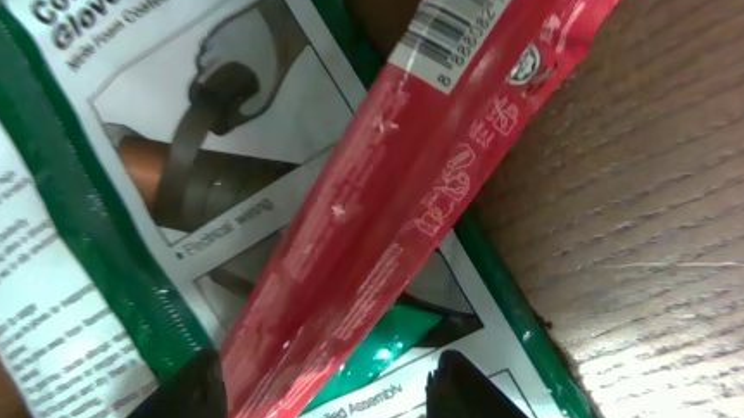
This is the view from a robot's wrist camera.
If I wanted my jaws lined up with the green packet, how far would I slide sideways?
Roughly 0.050 metres to the left for the green packet.
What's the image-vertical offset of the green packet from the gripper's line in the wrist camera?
0.042 metres up in the wrist view.
